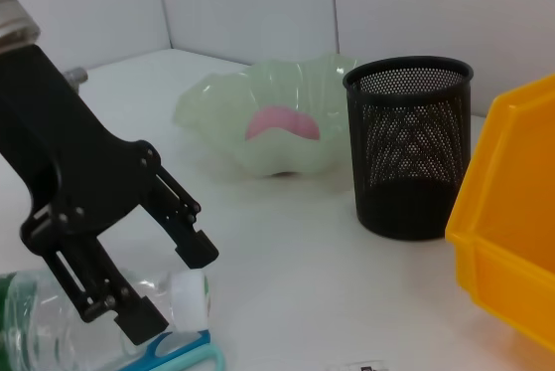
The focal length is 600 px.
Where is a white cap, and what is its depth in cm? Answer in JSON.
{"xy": [191, 296], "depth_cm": 31.4}
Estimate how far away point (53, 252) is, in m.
0.26
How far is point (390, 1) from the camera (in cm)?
62.2
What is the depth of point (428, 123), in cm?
36.7
